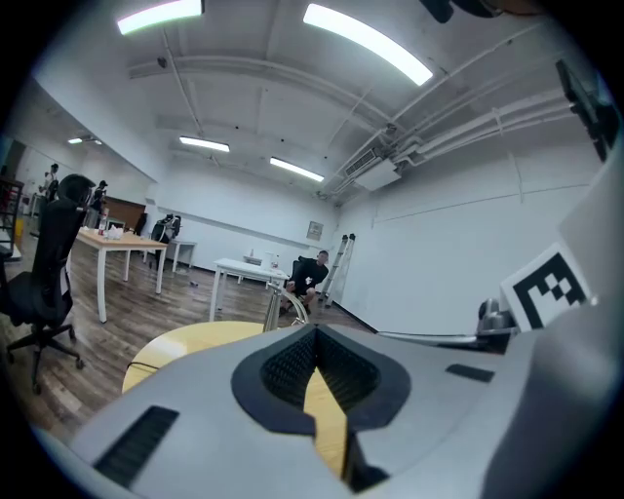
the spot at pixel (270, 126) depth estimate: 2.53 m
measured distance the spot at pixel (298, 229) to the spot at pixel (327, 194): 1.45 m
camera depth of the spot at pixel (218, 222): 3.90 m
